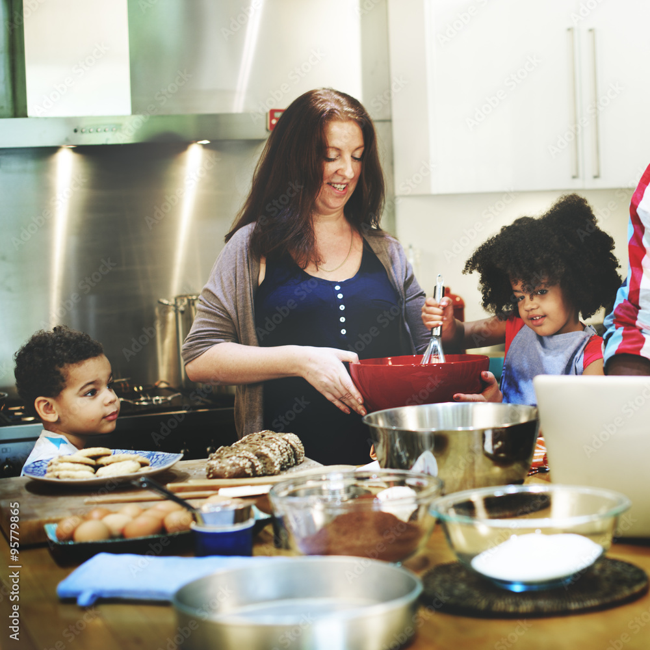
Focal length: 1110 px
Operator: Length of the plate of cookies at [101, 467]? Use a full sentence.
Robot: At full length, the plate of cookies at [101, 467] measures close to 0.27 m.
Operator: Length of the red mixing bowl at [416, 379]? Use a full sentence.
Robot: At full length, the red mixing bowl at [416, 379] measures close to 0.23 m.
Operator: Length of the blue patterned plate at [149, 470]? Use a full sentence.
Robot: At full length, the blue patterned plate at [149, 470] measures close to 0.27 m.
Operator: Length of the large metal bowl at [458, 442]? Use a full sentence.
Robot: At full length, the large metal bowl at [458, 442] measures close to 0.23 m.
Operator: What's the distance to the blue kitchen towel at [142, 574] from the camera position? Use a full sentence.
Robot: The image puts the blue kitchen towel at [142, 574] at a depth of 1.39 m.
Operator: Ranking the red mixing bowl at [416, 379] and the large metal bowl at [458, 442] by distance from the camera, which comes out farther? Use a full sentence.
Robot: In terms of distance to the camera, between the red mixing bowl at [416, 379] and the large metal bowl at [458, 442] the larger belongs to the red mixing bowl.
Operator: What distance separates the blue patterned plate at [149, 470] from the camera? Use a full sentence.
Robot: In camera coordinates, the blue patterned plate at [149, 470] has a depth of 1.85 m.
